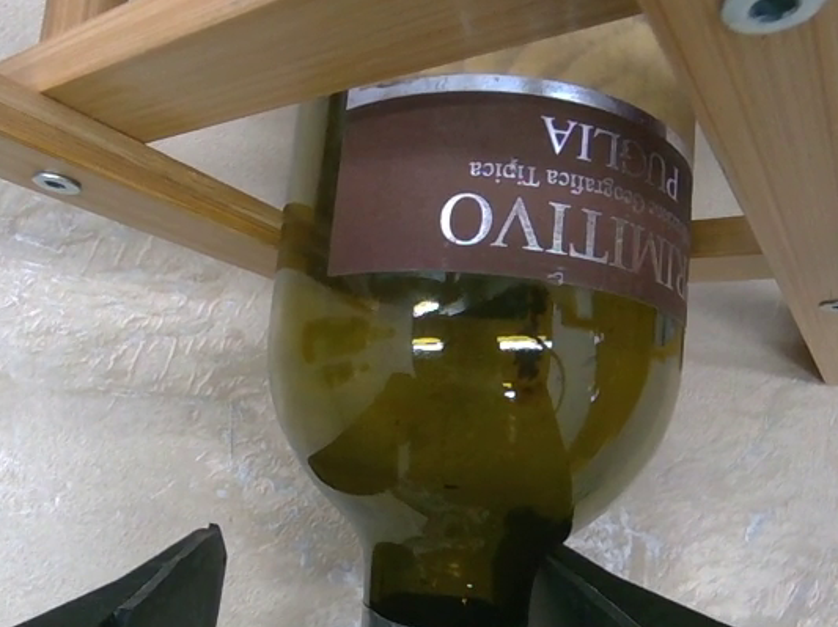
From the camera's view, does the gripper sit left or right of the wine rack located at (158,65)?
right
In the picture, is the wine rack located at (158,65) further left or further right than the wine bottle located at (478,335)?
left
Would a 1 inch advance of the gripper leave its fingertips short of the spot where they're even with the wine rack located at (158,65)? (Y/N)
N
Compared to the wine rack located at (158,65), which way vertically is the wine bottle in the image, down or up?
down
